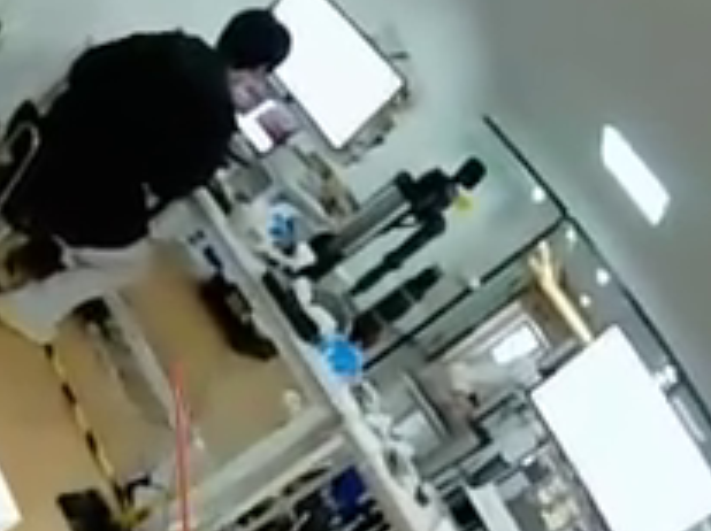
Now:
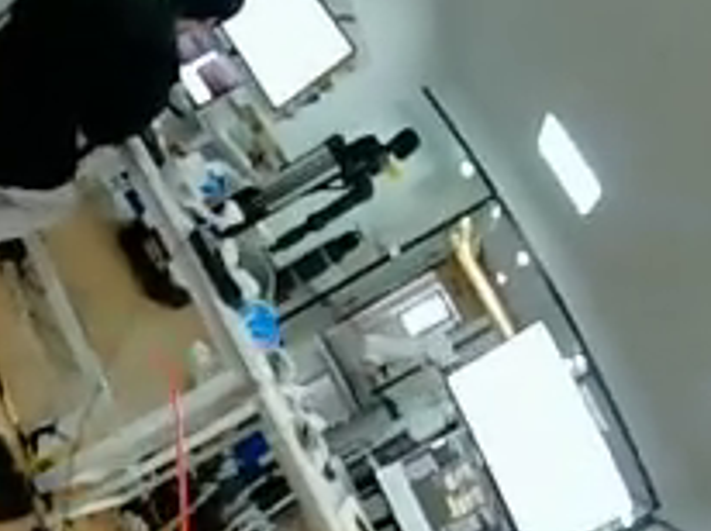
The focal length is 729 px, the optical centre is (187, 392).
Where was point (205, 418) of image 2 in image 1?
[294, 456]
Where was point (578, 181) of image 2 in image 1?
[645, 191]
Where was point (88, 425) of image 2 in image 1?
[181, 473]
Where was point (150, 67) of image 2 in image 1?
[206, 117]
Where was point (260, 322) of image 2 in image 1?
[341, 356]
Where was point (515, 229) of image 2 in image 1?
[592, 248]
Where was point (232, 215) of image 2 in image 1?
[305, 256]
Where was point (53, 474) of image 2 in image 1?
[150, 523]
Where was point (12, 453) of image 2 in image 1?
[108, 505]
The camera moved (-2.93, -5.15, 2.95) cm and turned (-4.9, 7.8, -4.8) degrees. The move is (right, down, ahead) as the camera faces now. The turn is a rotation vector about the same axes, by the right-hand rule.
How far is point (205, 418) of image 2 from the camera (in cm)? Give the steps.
Same point in image 1: (294, 456)
Lens distortion: small
Corrected for the turn = (294, 456) rotated by (4.9, -7.8, 4.8) degrees = (191, 398)
Disparity in y = 398 − 418 = -20 px
Pixels from centre = 398 − 392 = 6 px
Depth = (focal length × move down − pixels from centre × move ahead) / disparity = (729 × (-5.15) − 6 × 2.95) / (-20) = (-3754.35 − 17.7) / (-20) = -3772.05 / (-20) = 188.6 cm
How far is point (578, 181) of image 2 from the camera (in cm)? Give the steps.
Same point in image 1: (645, 191)
Lens distortion: too large to triangulate
Estimated depth ≈ 407.9 cm
